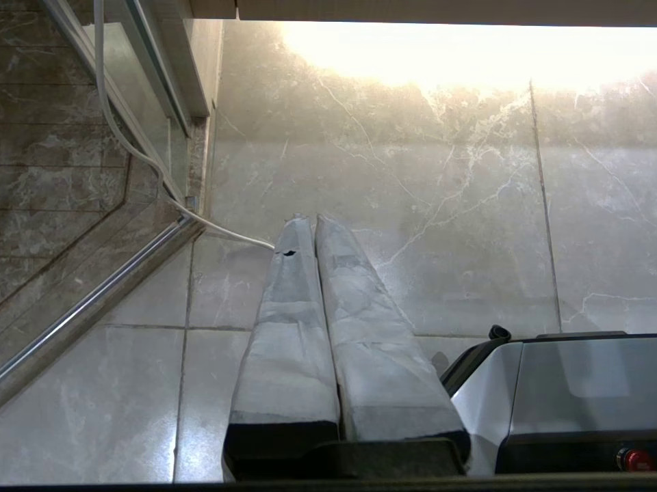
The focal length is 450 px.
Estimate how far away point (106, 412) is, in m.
0.633
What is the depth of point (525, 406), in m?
0.428
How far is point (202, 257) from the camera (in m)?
0.691
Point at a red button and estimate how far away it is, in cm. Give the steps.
Pixel: (626, 459)
Endpoints: (616, 460), (652, 460)
Size in pixels = 652 - 616 = 36 px
Actual size ≈ 3.1 cm
Depth = focal length · actual size / size in pixels = 450 · 3.1 / 36 = 38.8 cm
